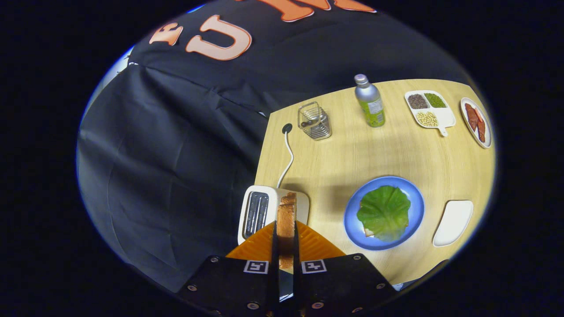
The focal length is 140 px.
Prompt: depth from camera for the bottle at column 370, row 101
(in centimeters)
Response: About 24.6 centimeters from the camera.

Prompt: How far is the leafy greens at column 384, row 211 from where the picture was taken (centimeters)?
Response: 24.9 centimeters from the camera.

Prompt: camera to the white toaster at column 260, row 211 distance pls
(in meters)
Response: Around 0.338 meters.

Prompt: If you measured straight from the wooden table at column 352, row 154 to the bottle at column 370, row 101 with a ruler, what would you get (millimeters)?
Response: Approximately 181 millimeters.

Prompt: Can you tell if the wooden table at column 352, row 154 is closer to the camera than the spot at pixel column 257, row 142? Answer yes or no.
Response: Yes

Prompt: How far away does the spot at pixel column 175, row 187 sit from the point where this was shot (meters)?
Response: The depth is 0.588 meters.

